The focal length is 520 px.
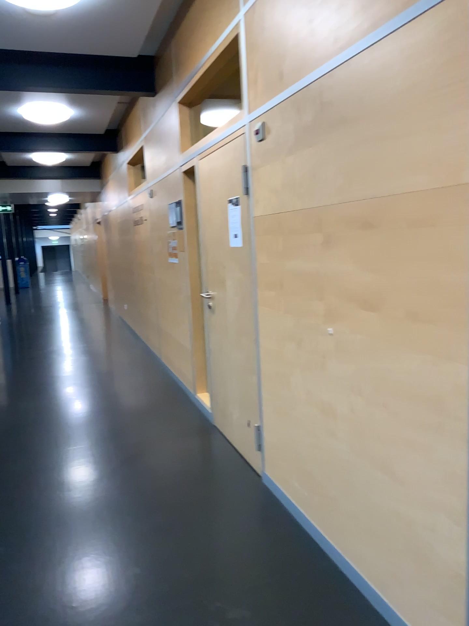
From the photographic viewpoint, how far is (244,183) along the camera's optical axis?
2914 millimetres

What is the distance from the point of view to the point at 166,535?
2.56 metres

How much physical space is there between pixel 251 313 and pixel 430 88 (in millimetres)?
1729

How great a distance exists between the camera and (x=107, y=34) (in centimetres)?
396

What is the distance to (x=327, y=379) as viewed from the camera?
2211mm

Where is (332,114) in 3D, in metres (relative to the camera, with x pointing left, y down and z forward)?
(-0.38, -0.73, 1.98)

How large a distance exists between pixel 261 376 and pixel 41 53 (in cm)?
333

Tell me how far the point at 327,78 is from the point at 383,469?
1.48 m

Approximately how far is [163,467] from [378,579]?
66.1 inches

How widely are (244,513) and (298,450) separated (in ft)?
1.59

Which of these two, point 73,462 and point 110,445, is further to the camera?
point 110,445

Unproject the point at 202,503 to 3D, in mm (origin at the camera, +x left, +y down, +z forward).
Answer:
(168, 1082, 2844)

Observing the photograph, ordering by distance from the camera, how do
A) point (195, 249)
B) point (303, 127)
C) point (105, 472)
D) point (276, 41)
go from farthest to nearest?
1. point (195, 249)
2. point (105, 472)
3. point (276, 41)
4. point (303, 127)

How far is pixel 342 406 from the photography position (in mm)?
2111

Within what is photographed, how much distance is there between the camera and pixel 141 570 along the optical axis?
7.54 feet

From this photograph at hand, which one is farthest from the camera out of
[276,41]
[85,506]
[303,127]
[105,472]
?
[105,472]

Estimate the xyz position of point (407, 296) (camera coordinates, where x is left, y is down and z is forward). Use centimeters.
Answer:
(-56, -3, 165)

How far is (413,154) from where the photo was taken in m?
1.56

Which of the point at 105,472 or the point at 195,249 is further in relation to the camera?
the point at 195,249

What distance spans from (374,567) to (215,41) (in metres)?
2.91

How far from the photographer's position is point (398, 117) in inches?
63.5

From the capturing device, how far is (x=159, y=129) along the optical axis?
4.73m
